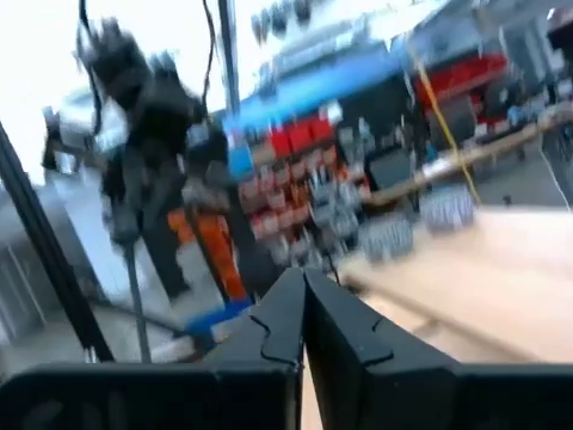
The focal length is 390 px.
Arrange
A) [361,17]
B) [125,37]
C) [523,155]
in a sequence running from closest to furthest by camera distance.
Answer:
1. [125,37]
2. [523,155]
3. [361,17]

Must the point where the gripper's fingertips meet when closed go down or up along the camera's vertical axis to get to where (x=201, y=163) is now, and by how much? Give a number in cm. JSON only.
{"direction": "up", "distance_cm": 7.0}

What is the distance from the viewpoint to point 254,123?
4.65 m

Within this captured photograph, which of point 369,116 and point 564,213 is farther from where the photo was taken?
point 369,116

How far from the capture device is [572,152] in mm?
3462

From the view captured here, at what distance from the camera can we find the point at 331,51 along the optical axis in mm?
4565

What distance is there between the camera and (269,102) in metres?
4.65

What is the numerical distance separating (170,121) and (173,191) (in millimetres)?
65

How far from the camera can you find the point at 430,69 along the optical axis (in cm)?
486.9

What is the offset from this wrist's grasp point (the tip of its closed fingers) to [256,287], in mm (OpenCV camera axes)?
(-65, 123, 651)

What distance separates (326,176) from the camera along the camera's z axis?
2.56 m

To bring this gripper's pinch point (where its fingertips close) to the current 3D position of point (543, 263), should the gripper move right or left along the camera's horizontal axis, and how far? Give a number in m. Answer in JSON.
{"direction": "right", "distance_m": 0.196}

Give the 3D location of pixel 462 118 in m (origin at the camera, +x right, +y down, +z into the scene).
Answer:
(1.581, -0.867, 3.585)

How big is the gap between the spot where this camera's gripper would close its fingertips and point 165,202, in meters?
0.26

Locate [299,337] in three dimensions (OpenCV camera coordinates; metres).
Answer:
(0.002, 0.021, 0.067)

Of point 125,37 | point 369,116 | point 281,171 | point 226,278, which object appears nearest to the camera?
point 125,37

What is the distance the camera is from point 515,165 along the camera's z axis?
13.806 ft

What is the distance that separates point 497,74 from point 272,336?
18.440ft

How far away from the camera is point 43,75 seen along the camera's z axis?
2957mm

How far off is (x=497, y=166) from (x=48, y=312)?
5.20 meters

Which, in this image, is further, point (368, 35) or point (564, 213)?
point (368, 35)

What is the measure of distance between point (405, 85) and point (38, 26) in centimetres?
421.0

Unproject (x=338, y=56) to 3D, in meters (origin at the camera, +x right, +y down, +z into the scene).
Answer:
(0.622, -1.923, 4.753)

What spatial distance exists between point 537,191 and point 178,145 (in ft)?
12.29

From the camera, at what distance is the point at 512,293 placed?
0.948 ft

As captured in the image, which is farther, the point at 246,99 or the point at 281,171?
the point at 246,99

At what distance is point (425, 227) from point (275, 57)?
432.8 cm
